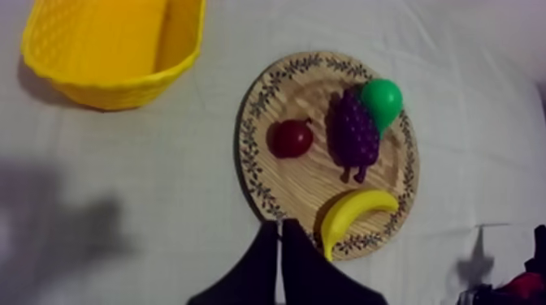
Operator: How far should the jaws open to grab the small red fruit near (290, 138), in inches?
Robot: 2.2 inches
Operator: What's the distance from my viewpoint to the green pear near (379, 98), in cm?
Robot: 44.4 centimeters
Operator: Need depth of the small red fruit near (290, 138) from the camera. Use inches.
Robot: 15.6 inches
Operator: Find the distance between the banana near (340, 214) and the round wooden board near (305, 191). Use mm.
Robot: 60 millimeters
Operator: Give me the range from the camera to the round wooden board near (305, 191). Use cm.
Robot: 43.6 centimeters
